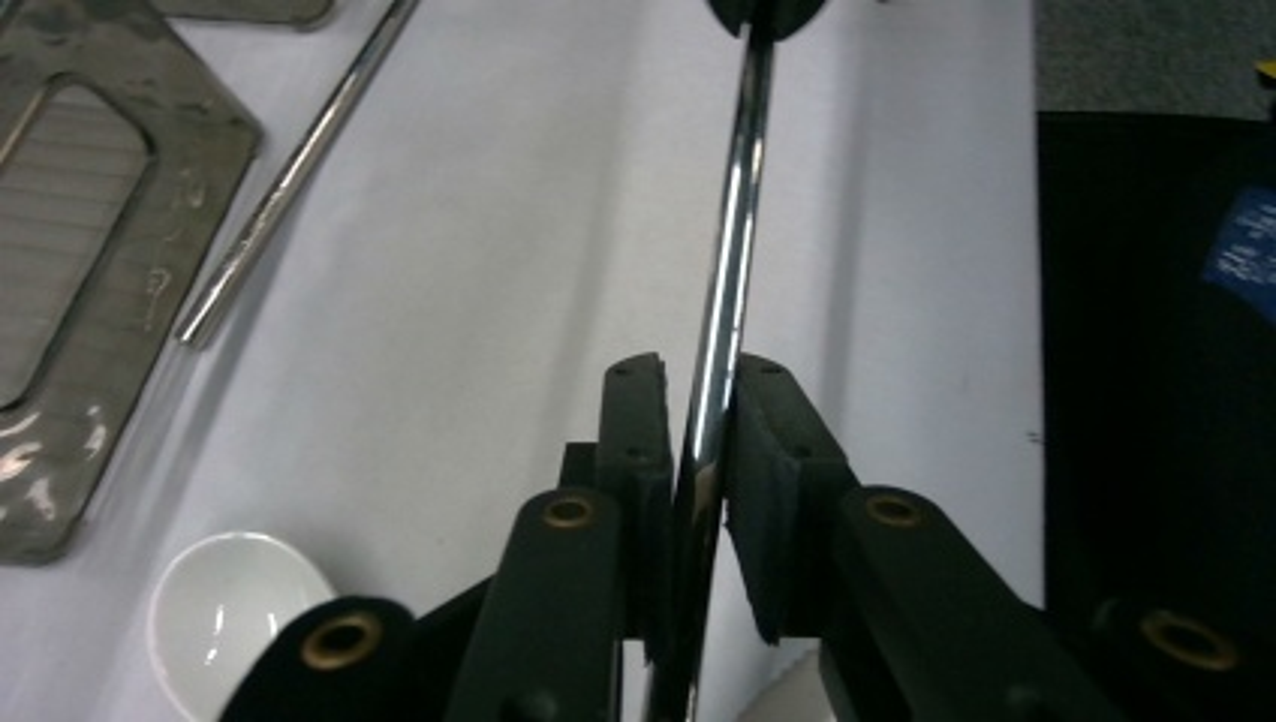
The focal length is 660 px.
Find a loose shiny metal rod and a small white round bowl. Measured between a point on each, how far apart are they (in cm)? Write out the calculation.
Loose shiny metal rod: at (290, 166), depth ≈ 21.6 cm
Small white round bowl: at (227, 618), depth ≈ 16.7 cm
Offset across the image ≈ 13.1 cm
Depth offset = 21.6 − 16.7 = 4.9 cm
Total distance = √(offset across the image² + depth offset²) = √(13.1² + 4.9²) = 14.0 cm
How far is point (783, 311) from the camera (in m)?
0.178
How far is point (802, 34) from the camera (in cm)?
21.0
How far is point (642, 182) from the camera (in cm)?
19.8
